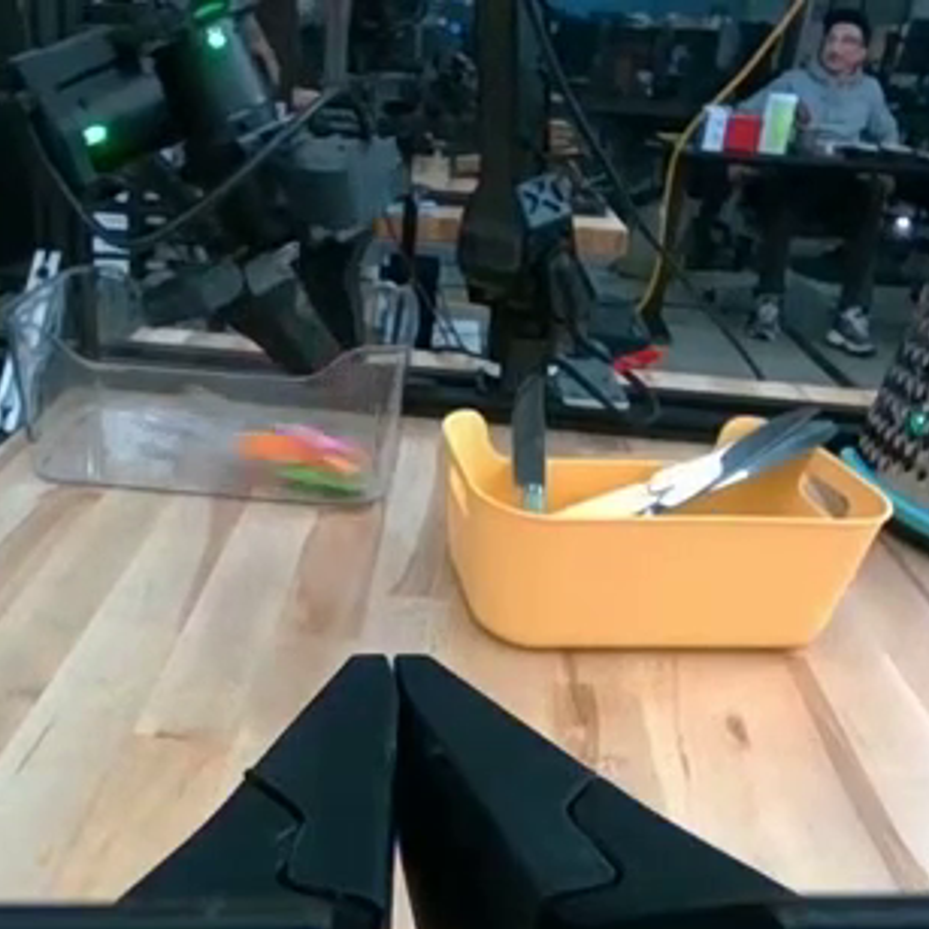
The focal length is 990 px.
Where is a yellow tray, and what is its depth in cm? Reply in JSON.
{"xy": [724, 573], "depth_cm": 46.0}
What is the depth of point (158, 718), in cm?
41.7
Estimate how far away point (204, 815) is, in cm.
36.6
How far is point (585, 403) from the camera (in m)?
0.769
